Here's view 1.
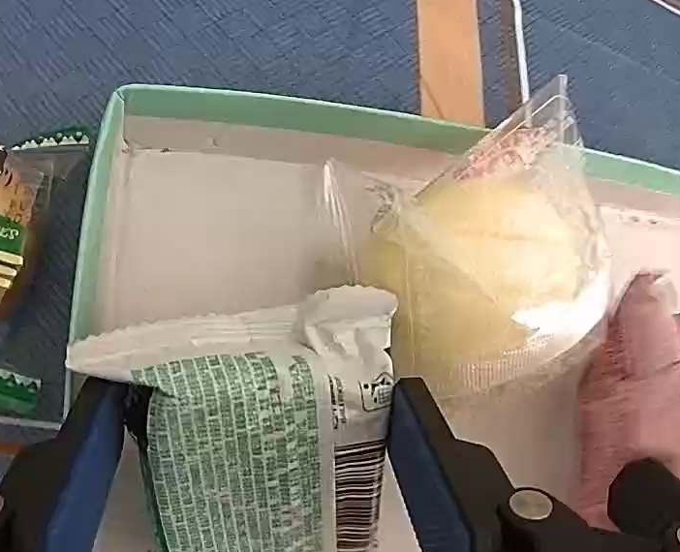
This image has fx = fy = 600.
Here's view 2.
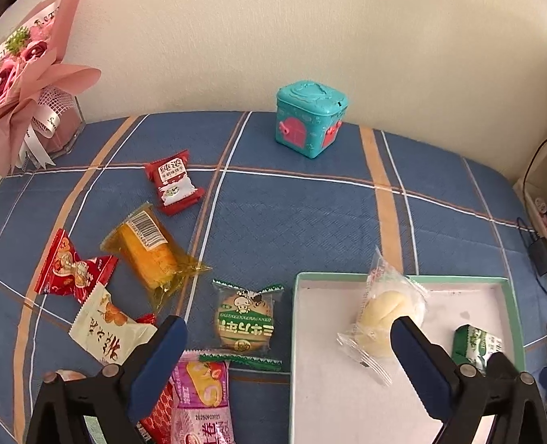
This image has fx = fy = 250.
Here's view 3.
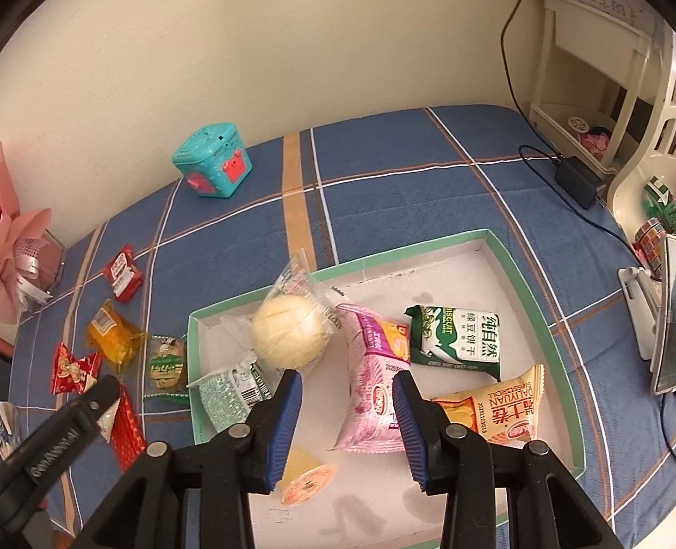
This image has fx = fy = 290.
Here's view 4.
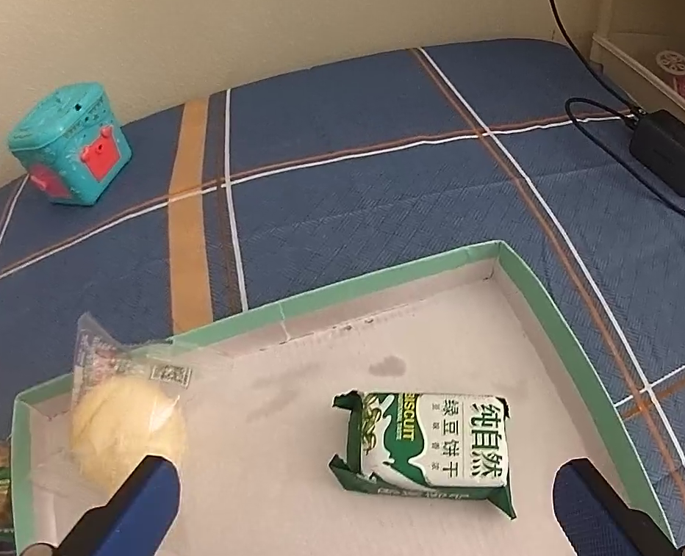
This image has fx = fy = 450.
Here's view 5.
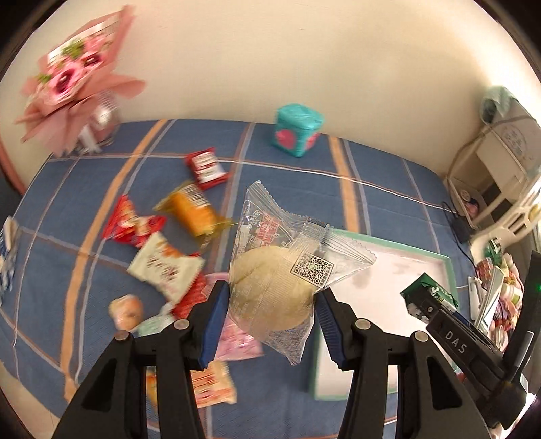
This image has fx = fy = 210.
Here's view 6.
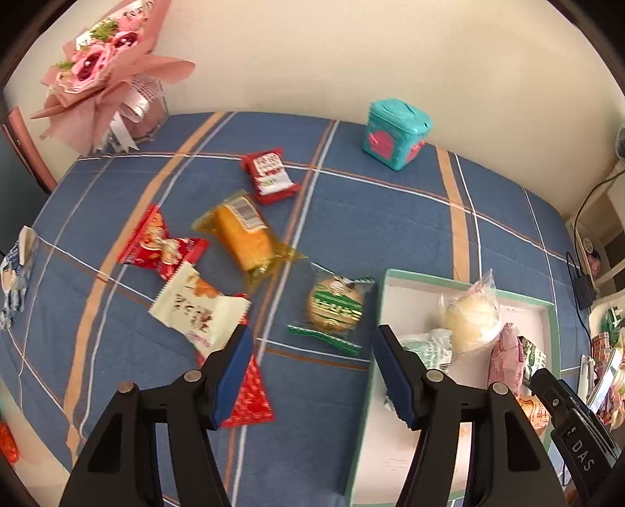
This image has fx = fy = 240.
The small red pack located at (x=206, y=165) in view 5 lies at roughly 33 cm from the camera.
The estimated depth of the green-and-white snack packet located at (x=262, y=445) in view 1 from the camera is 12 cm.
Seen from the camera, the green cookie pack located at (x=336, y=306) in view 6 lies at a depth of 21 cm.
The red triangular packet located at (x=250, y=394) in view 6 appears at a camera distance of 18 cm.
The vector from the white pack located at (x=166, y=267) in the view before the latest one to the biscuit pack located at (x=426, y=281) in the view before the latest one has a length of 29 cm.
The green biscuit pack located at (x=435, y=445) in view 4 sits 17 cm from the camera.
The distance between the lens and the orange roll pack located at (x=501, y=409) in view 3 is 15 cm.
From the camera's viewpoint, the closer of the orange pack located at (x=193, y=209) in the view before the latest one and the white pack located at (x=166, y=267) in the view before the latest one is the white pack.
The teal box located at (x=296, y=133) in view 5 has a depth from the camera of 36 cm.
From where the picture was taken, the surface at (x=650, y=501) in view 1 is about 13 cm away.
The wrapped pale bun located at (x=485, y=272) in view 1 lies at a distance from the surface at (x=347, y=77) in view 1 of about 9 cm.
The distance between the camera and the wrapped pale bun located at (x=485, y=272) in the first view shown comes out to 13 cm.
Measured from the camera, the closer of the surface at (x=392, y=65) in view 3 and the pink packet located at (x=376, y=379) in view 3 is the pink packet located at (x=376, y=379) in view 3.
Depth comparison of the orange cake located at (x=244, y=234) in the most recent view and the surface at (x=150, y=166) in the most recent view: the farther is the surface at (x=150, y=166) in the most recent view.
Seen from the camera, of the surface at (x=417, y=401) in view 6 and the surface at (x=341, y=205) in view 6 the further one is the surface at (x=341, y=205) in view 6.
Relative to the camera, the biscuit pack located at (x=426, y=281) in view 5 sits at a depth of 16 cm.
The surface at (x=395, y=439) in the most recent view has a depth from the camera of 17 cm.
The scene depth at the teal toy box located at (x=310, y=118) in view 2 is 28 cm.
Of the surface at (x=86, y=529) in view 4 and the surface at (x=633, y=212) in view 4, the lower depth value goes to the surface at (x=86, y=529) in view 4.
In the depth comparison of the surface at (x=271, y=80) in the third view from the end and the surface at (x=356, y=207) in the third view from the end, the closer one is the surface at (x=356, y=207) in the third view from the end.
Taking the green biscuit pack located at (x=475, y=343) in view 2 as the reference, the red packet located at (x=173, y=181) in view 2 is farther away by 10 cm.
